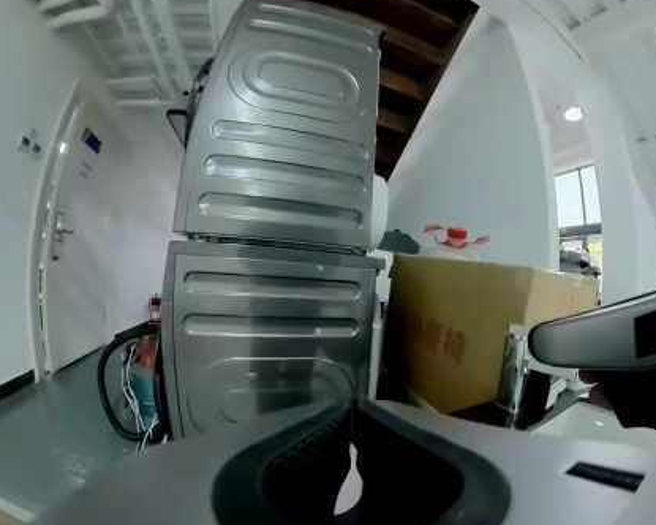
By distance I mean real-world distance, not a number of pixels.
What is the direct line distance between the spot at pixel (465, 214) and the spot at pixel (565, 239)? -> Around 547.5 centimeters, point to point.
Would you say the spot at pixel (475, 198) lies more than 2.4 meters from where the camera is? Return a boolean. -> False
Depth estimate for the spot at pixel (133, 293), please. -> 242.8 centimeters.
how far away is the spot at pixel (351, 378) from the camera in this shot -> Somewhere near 57.3 centimeters.
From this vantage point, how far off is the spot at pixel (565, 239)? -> Approximately 404.9 centimeters.
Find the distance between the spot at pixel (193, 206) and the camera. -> Depth: 49.7 centimeters.
